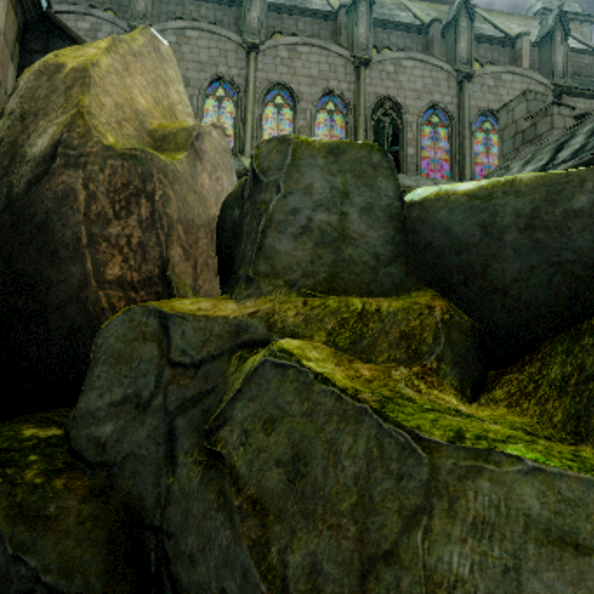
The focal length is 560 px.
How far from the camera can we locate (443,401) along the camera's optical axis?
243 centimetres

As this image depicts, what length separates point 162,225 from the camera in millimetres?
4741

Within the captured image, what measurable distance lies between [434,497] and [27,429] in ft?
10.4

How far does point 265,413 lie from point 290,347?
31cm

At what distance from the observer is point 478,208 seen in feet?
10.5

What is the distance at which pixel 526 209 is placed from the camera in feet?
10.1

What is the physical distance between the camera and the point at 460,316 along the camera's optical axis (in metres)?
3.06

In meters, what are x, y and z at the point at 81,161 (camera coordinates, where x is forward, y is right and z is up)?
(4.65, -1.91, 1.20)

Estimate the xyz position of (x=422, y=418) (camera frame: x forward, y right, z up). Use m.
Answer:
(1.92, 0.40, -0.39)

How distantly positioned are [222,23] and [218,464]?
34342mm

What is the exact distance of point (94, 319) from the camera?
14.4ft

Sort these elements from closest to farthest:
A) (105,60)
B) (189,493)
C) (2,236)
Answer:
(189,493) → (2,236) → (105,60)

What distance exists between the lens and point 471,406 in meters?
2.55

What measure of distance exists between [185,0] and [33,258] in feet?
106

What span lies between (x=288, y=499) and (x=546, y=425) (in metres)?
1.17

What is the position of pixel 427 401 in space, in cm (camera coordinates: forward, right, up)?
(234, 51, -41)

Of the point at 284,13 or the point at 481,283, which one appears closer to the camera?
the point at 481,283

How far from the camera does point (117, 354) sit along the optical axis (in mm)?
3381

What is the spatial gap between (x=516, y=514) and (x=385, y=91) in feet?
104

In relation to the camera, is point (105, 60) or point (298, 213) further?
point (105, 60)

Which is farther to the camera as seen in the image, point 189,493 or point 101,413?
point 101,413

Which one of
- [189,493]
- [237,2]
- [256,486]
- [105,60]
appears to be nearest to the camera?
[256,486]

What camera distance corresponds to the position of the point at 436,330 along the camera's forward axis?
285 centimetres
